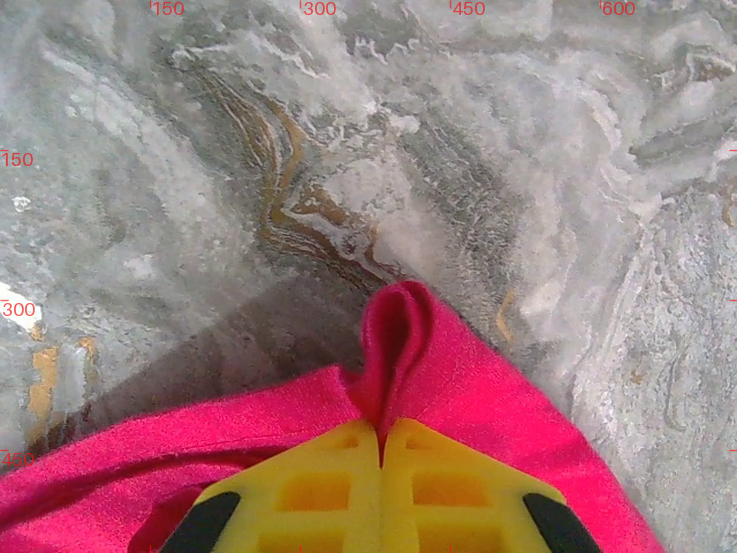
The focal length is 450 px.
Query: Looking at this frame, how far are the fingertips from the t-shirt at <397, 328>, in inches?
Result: 1.5 inches
